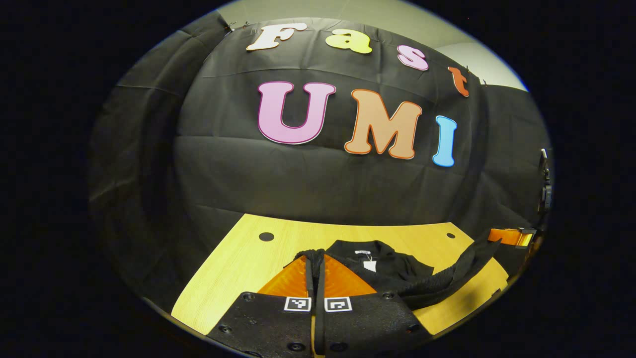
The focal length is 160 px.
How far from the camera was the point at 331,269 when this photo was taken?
102 mm

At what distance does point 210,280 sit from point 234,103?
0.691 metres

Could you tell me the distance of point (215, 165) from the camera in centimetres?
55.8

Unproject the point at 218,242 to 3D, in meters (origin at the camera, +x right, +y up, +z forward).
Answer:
(-0.528, -0.375, 0.654)

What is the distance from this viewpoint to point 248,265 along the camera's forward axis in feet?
1.077

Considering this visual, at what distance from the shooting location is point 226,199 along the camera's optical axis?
597 millimetres

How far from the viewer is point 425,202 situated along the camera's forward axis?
2.103 ft

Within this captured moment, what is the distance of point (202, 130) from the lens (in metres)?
0.516

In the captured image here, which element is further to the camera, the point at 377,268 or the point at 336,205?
the point at 336,205

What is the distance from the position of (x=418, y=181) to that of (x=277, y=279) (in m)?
0.717

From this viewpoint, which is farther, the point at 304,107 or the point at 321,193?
the point at 321,193

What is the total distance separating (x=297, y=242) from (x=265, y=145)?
411mm

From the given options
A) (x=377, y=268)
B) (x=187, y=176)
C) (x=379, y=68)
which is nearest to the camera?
(x=377, y=268)

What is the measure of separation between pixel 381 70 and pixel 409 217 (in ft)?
2.580

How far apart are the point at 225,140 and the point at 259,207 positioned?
34.7 centimetres

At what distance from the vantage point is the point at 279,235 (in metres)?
0.493

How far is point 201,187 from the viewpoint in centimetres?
57.2

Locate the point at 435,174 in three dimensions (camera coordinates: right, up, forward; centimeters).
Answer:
(55.8, 3.2, 60.1)

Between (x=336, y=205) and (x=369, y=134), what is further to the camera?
(x=336, y=205)

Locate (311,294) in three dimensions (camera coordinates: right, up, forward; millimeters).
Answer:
(-4, -76, 70)

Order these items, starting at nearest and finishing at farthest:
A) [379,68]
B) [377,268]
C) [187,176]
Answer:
[377,268]
[379,68]
[187,176]

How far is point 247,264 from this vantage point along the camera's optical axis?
0.333m

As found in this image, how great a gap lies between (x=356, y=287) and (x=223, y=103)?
74.6 centimetres
